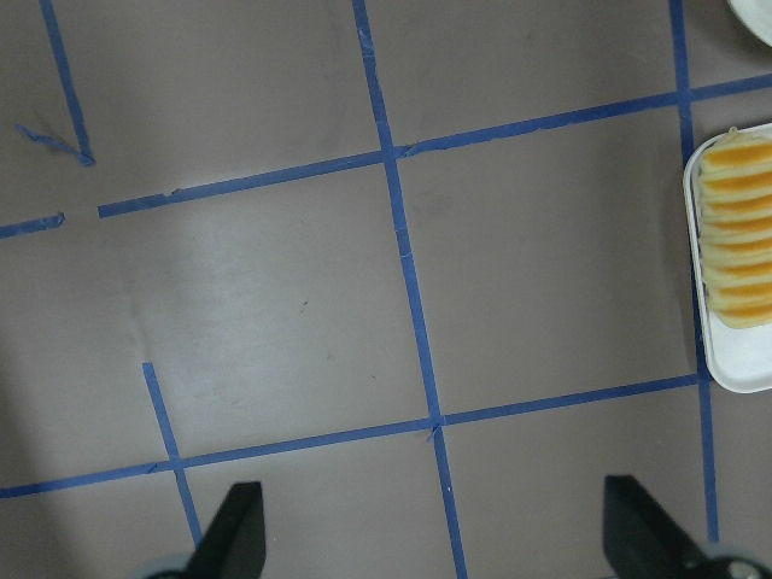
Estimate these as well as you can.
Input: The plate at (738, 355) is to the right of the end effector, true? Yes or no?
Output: Yes.
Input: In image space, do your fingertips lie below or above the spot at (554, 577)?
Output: Above.
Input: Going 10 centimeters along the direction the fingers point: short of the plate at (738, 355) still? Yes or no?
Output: Yes.
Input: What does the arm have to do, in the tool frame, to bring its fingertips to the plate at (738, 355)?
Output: Right 28.9 centimeters, down 3.5 centimeters and forward 32.2 centimeters.
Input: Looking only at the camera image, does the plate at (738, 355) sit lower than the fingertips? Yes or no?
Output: No.
